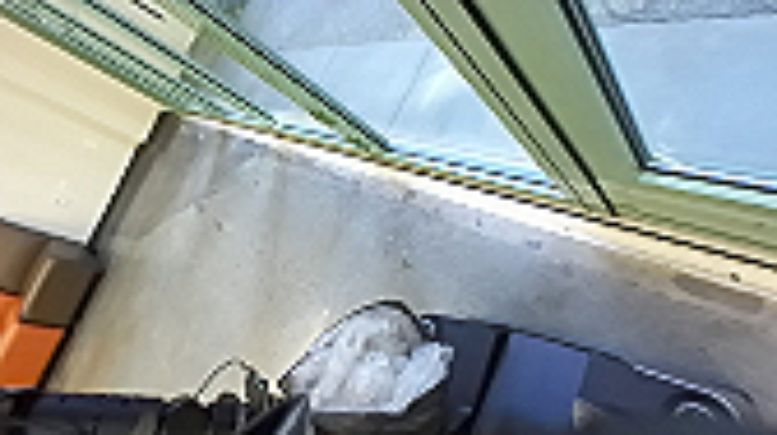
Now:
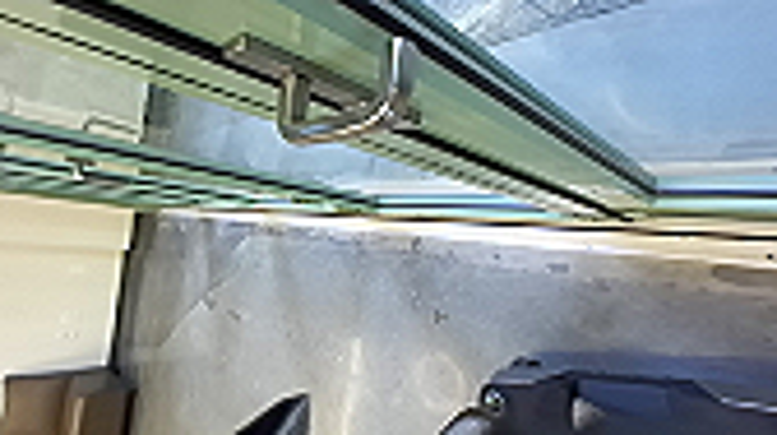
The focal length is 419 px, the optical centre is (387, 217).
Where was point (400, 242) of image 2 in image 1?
[394, 190]
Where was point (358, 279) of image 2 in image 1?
[343, 216]
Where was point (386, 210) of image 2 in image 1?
[394, 157]
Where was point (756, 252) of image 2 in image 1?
[722, 268]
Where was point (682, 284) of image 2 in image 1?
[642, 284]
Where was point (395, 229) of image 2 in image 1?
[394, 177]
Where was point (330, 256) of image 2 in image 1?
[326, 190]
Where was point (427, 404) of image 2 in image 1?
hidden
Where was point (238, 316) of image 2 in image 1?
[220, 226]
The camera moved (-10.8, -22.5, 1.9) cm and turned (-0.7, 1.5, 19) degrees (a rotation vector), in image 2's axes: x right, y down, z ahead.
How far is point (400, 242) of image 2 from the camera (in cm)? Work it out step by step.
Match in image 1: (394, 190)
Lens distortion: small
With the camera's turn undone = (394, 190) rotated by (0.7, -1.5, -19) degrees = (373, 186)
Shift in y = 186 − 242 = -56 px
Pixels from centre = 186 − 217 = -31 px
Depth = (focal length × move down − pixels from centre × move ahead) / shift = (419 × (-22.5) − (-31) × 1.9) / (-56) = (-9427.5 − (-58.9)) / (-56) = -9368.6 / (-56) = 167.3 cm
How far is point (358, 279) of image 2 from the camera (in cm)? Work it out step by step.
Match in image 1: (343, 216)
Lens distortion: small
With the camera's turn undone = (343, 216) rotated by (0.7, -1.5, -19) degrees = (333, 227)
Shift in y = 227 − 279 = -52 px
Pixels from centre = 227 − 217 = 10 px
Depth = (focal length × move down − pixels from centre × move ahead) / shift = (419 × (-22.5) − 10 × 1.9) / (-52) = (-9427.5 − 19) / (-52) = -9446.5 / (-52) = 181.7 cm
